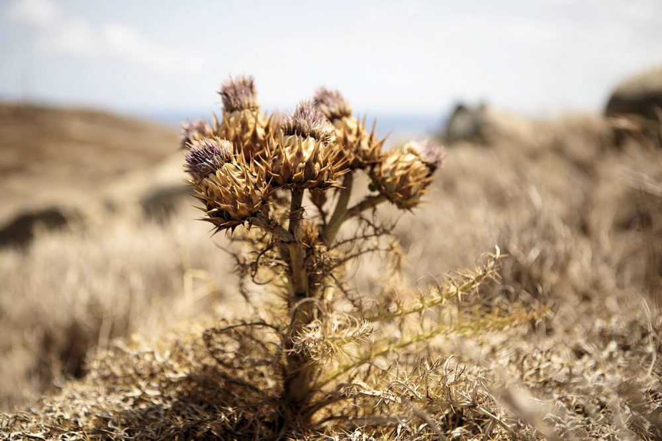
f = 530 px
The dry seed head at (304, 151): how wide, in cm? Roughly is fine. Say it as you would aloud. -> Seven centimetres.
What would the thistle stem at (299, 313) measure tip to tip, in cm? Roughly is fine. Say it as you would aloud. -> Twenty-one centimetres.
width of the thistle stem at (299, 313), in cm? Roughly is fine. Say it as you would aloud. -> Two centimetres.
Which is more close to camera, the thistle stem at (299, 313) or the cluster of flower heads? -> The cluster of flower heads.
